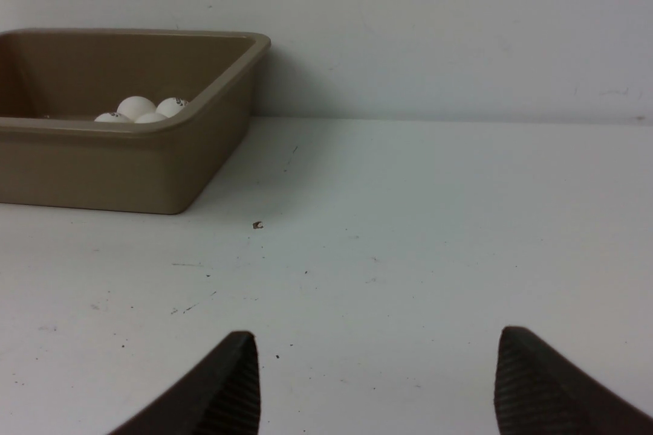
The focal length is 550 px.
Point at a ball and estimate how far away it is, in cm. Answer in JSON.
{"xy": [134, 106], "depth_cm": 53.7}
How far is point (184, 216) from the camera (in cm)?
44.6
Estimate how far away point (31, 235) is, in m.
0.431
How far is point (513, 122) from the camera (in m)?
0.594
